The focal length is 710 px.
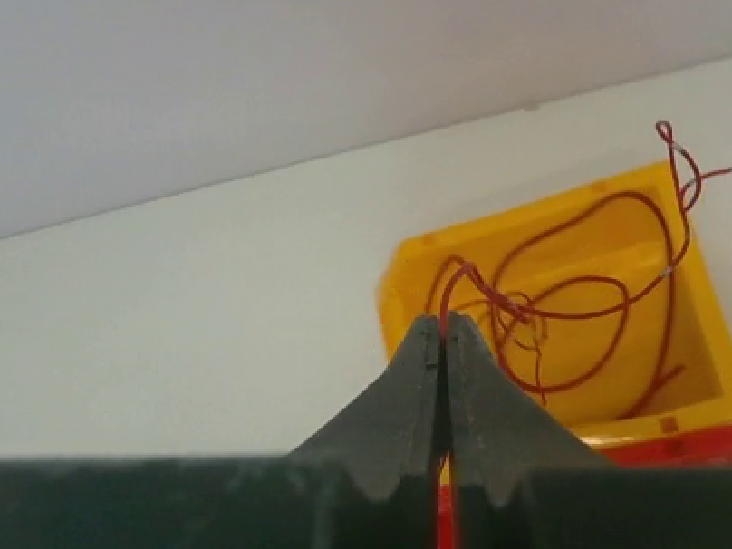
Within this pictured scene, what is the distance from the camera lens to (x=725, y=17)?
346mm

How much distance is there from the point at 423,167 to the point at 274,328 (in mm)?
145

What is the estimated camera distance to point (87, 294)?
1.877ft

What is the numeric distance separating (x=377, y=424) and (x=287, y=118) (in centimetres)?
38.1

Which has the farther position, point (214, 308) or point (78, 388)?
point (78, 388)

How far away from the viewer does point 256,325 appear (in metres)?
0.489

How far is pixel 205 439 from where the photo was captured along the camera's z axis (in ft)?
1.583

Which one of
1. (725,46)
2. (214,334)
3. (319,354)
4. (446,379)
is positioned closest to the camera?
(446,379)

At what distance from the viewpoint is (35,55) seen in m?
0.392

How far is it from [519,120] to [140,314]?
1.009 ft

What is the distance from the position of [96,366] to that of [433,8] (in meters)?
0.364

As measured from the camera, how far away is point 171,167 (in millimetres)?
516

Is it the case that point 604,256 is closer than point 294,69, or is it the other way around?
point 604,256

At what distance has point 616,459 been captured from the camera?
28.8 centimetres

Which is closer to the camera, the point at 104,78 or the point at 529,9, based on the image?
the point at 529,9

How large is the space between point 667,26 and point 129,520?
0.391 metres

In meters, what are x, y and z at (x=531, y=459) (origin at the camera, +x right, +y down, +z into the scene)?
(0.018, 0.020, 0.075)

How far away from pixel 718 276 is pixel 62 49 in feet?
1.207

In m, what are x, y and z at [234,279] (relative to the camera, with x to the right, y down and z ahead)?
(-0.090, 0.003, 0.508)

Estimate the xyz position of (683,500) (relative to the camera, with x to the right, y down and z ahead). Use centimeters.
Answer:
(1.5, 1.0, 3.1)

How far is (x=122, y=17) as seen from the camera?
1.183 feet

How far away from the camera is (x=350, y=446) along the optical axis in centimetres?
8.2

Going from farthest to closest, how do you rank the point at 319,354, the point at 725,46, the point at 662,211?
1. the point at 319,354
2. the point at 725,46
3. the point at 662,211
